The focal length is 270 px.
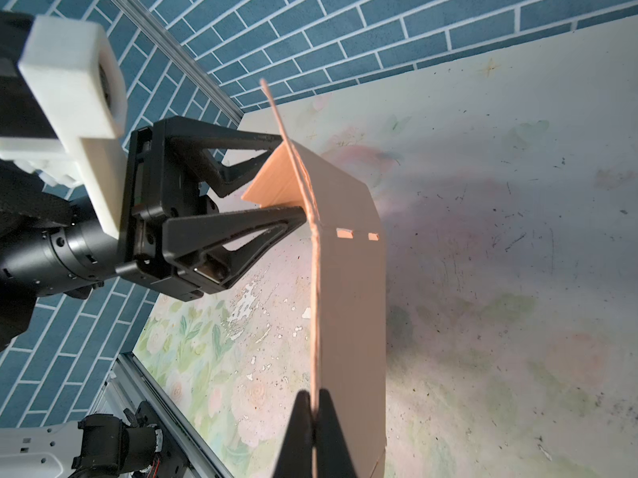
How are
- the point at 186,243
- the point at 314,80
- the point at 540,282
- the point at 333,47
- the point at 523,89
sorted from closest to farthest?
the point at 186,243, the point at 540,282, the point at 523,89, the point at 333,47, the point at 314,80

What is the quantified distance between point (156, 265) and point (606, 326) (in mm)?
379

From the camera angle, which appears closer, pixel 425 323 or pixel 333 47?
pixel 425 323

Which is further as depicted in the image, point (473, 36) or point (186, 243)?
point (473, 36)

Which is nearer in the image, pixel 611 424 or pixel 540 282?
pixel 611 424

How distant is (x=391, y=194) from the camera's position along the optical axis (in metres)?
0.437

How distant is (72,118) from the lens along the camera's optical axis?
0.329 ft

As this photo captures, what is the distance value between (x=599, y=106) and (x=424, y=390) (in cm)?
37.2

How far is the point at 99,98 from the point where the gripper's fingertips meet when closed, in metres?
0.130

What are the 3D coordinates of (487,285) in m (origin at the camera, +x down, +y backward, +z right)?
(0.051, -0.317, 0.194)

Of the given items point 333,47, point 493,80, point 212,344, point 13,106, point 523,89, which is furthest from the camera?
point 333,47

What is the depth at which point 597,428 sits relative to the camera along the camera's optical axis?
9.06 inches

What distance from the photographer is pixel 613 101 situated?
329 mm

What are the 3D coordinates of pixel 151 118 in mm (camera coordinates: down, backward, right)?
(-292, -696, -435)

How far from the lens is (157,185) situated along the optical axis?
155 mm

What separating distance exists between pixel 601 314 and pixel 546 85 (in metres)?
0.286

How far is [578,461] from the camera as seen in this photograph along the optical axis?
228 millimetres

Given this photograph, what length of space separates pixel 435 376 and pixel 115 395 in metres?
0.734

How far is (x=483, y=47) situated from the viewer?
45.4 cm

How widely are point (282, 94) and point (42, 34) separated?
0.703 m

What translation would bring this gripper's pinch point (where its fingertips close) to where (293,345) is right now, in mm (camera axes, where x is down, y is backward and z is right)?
(104, -328, -36)

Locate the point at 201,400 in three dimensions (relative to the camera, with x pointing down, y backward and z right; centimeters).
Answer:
(27.8, -47.6, -21.5)

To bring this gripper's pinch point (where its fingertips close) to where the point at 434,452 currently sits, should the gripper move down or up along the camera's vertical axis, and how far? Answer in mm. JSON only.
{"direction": "down", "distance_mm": 156}

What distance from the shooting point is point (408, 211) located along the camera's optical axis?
1.342 feet

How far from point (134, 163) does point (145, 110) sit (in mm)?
667

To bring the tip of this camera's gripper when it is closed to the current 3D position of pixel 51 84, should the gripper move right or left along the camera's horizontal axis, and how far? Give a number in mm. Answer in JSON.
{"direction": "left", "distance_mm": 87}

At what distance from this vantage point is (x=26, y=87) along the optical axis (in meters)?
0.089
